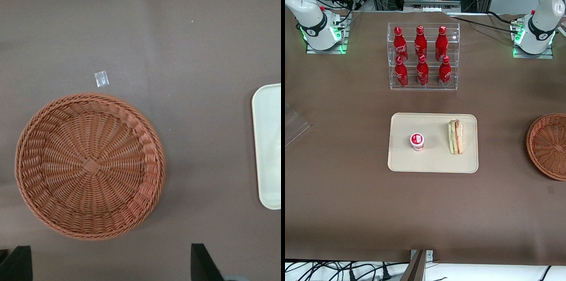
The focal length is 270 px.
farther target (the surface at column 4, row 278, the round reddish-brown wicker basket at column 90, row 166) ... round reddish-brown wicker basket at column 90, row 166
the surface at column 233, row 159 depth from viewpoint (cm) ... 57.9
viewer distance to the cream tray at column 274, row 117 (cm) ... 56.9
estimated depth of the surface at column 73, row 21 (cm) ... 54.3
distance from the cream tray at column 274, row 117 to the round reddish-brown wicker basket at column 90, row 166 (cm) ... 39.5
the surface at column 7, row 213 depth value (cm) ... 57.9
